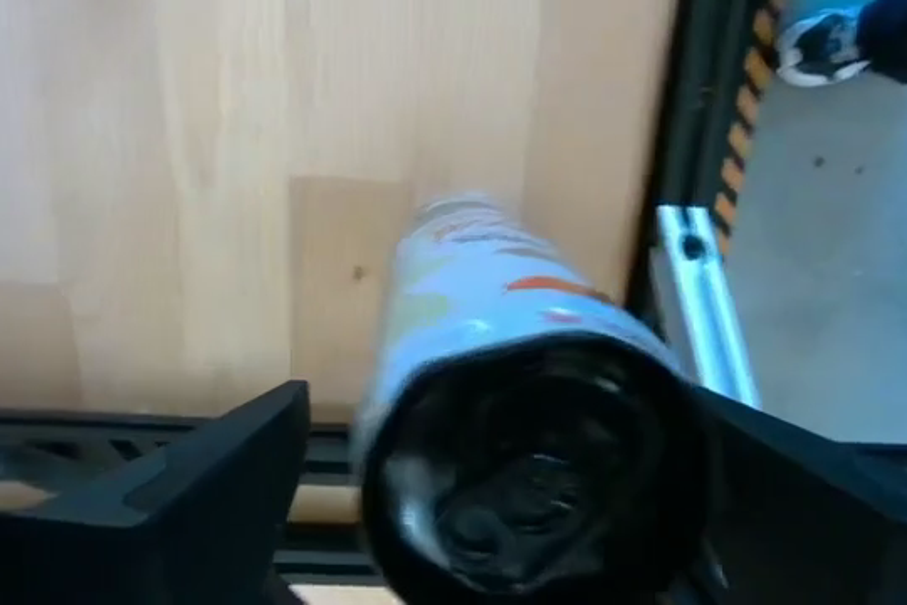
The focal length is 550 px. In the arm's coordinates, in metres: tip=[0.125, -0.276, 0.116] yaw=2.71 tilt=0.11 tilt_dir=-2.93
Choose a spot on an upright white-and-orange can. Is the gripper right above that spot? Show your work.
Upright white-and-orange can: pixel (467, 320)
Spot straight below the gripper: (481, 402)
Gap right in the picture ≈ -0.006 m
Gap up in the picture ≈ 0.023 m
Picture right, in the arm's axes = (cos(yaw), sin(yaw)) = (cos(2.71), sin(2.71)) = (-0.908, 0.418)
Picture up, in the arm's axes = (-sin(yaw), cos(yaw)) = (-0.418, -0.908)
Move = gap right × picture right + gap up × picture up = -0.006 × (-0.908, 0.418) + 0.023 × (-0.418, -0.908) = (-0.004, -0.023) m
Goal = tip + move = (0.125, -0.276) + (-0.004, -0.023) = (0.121, -0.299) m
Distance to move = √((-0.004)² + (-0.023)²) = 0.023 m
Lined up (within 0.02 m)? 0.023 ≥ 0.02, so no
